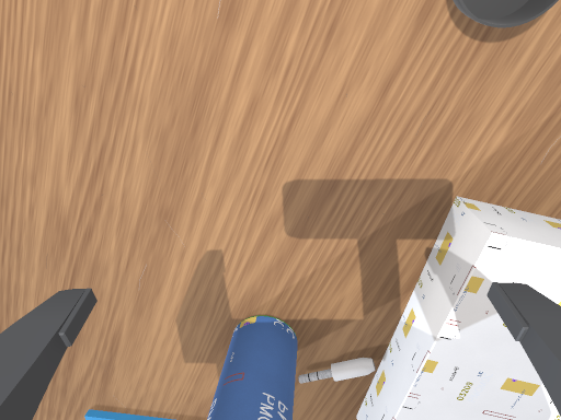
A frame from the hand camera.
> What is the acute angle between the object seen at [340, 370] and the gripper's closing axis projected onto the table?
21°
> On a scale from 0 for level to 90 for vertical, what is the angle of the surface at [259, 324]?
90°
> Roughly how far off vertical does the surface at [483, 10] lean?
90°
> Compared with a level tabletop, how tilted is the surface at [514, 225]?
90°
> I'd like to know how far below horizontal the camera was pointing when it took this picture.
65°
